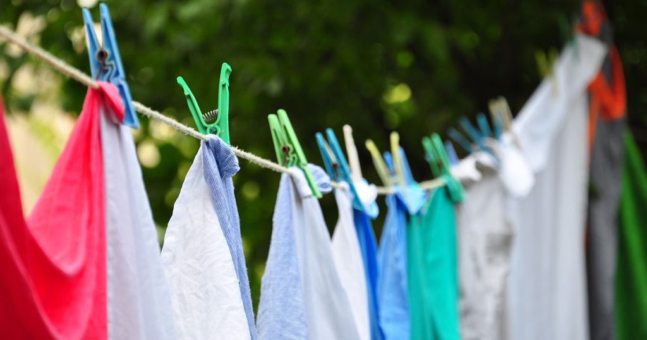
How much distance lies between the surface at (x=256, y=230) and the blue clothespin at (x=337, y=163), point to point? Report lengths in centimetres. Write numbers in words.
Fifty-three centimetres.

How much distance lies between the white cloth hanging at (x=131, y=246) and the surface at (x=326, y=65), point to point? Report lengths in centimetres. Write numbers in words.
Seventy-nine centimetres.

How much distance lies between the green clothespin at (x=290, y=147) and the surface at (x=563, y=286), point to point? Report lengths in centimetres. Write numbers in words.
Fifty-six centimetres.

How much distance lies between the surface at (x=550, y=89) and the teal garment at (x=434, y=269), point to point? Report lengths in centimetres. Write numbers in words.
Thirty-three centimetres.

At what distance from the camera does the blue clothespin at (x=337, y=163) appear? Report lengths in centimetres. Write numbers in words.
Ninety-eight centimetres.

